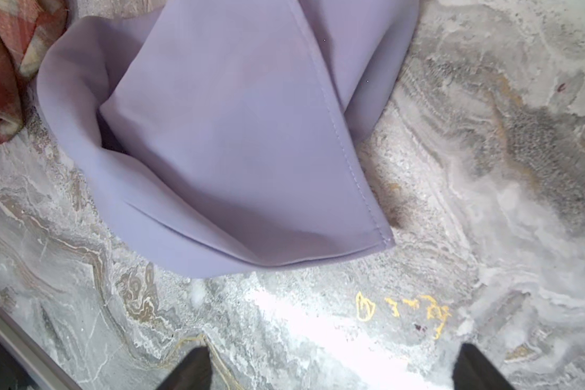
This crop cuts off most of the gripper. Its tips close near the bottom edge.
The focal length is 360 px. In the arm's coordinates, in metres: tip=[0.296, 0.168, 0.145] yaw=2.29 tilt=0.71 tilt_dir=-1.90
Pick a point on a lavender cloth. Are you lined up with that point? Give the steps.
Lavender cloth: at (208, 104)
Where the gripper would land if it went straight down: (415, 282)
Gap right in the picture ≈ -0.122 m
Gap up in the picture ≈ 0.105 m
Picture right, in the arm's axes = (cos(yaw), sin(yaw)) = (cos(2.29), sin(2.29)) = (-0.659, 0.752)
Picture up, in the arm's axes = (-sin(yaw), cos(yaw)) = (-0.752, -0.659)
Move = gap right * picture right + gap up * picture up = -0.122 * (-0.659, 0.752) + 0.105 * (-0.752, -0.659) = (0.001, -0.161) m
New position = tip + move = (0.296, 0.168) + (0.001, -0.161) = (0.297, 0.007) m
Distance to move = sqrt(0.001^2 + (-0.161)^2) = 0.161 m
Lined up (within 0.02 m)? 0.161 >= 0.02, so no
